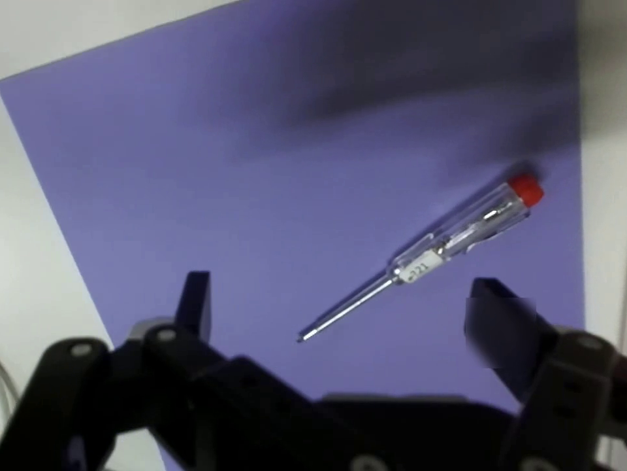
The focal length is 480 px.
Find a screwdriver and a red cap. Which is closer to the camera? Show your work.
Screwdriver: at (420, 265), depth ≈ 22.7 cm
Red cap: at (526, 190), depth ≈ 20.4 cm
Comparison: 20.4 < 22.7
Answer: red cap
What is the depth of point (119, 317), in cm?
28.8
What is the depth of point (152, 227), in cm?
25.9
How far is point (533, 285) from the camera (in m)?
0.24
